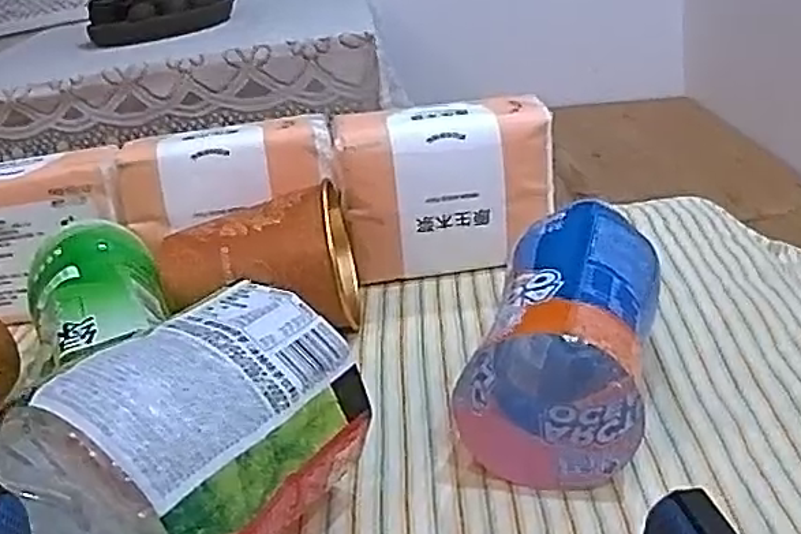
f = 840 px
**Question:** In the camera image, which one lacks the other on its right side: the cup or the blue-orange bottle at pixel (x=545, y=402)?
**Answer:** The blue-orange bottle

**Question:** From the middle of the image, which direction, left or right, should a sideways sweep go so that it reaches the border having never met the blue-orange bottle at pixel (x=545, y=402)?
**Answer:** Left

